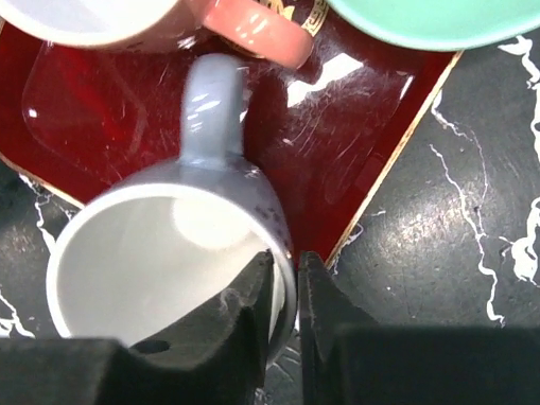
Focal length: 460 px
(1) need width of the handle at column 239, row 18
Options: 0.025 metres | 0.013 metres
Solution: 0.013 metres
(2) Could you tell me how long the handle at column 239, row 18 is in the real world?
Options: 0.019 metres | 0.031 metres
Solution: 0.031 metres
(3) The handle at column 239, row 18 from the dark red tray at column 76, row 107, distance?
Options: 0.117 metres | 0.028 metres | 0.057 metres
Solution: 0.117 metres
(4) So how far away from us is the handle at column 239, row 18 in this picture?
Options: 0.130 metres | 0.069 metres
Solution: 0.130 metres
